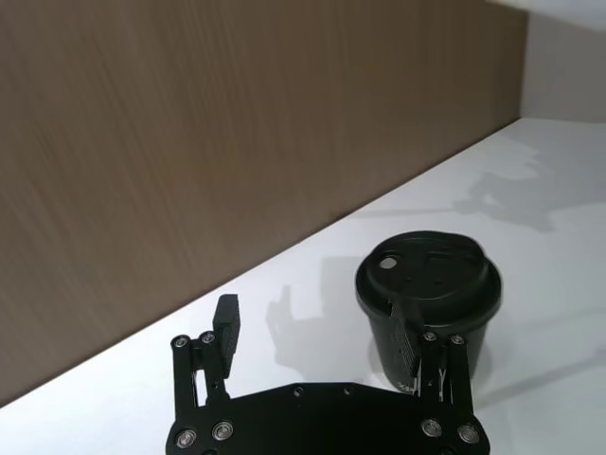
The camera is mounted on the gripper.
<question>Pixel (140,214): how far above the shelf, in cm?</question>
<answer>12.4</answer>
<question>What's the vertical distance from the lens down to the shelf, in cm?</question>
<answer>26.0</answer>
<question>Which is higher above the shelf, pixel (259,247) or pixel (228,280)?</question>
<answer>pixel (259,247)</answer>
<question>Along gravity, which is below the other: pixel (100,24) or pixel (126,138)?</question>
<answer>pixel (126,138)</answer>
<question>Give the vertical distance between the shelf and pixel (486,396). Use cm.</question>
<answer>0.0</answer>
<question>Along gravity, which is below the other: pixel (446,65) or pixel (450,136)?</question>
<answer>pixel (450,136)</answer>
